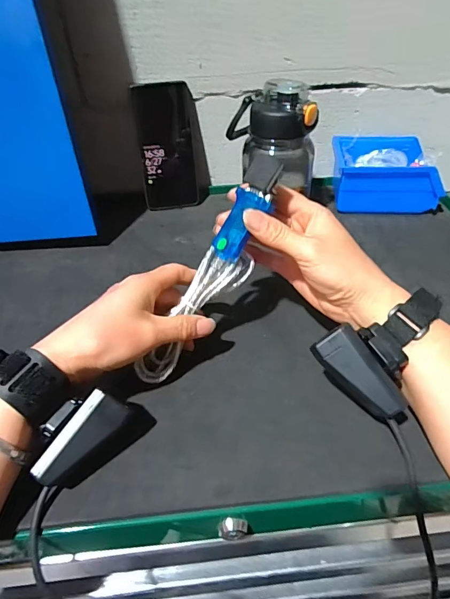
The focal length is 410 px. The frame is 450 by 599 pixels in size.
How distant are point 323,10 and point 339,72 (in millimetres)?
73

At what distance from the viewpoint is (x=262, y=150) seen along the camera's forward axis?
49.3 cm

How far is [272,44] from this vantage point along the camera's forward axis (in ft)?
1.686

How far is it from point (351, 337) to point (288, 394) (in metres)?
0.086

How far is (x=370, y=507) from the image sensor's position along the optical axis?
0.943ft

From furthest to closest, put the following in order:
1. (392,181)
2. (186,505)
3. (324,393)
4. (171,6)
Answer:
(392,181)
(171,6)
(324,393)
(186,505)

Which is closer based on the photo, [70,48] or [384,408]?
[384,408]

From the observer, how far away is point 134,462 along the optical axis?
299 mm

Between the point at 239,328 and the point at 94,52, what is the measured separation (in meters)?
0.403

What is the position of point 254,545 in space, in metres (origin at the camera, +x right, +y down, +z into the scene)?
(0.023, 0.188, 0.311)

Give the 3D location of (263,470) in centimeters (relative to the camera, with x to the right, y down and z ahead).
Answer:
(2.8, 12.4, 29.5)

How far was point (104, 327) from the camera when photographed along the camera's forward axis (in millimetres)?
289

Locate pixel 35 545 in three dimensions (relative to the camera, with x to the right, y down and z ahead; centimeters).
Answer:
(-12.4, 16.1, 26.6)

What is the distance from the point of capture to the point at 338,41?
0.519 m

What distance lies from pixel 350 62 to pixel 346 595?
0.650 meters

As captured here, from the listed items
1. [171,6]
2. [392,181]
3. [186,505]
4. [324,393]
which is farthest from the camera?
[392,181]

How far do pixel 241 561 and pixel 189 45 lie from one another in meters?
0.580

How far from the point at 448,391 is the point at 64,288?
1.298 feet

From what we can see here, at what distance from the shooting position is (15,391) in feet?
0.835

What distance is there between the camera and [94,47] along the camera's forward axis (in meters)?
0.514

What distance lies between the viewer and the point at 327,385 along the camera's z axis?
1.140 ft

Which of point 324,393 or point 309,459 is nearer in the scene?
point 309,459

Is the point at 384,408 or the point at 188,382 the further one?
the point at 188,382
